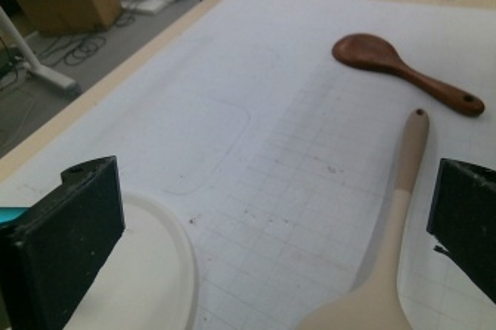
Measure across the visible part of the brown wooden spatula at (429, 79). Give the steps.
Real span: about 19.5 cm
Edges: (339, 41), (482, 101)
Apparent span = sqrt((482 - 339)^2 + (101 - 41)^2) = 155 px
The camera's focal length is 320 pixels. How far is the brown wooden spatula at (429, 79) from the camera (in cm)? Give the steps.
Depth = focal length * real span / apparent span = 320 * 19.5 / 155 = 40.3 cm
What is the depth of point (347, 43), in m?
0.447
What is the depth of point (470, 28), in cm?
45.4
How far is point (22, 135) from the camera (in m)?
1.507
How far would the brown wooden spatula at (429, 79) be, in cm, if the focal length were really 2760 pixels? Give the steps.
Depth = focal length * real span / apparent span = 2760 * 19.5 / 155 = 347.2 cm
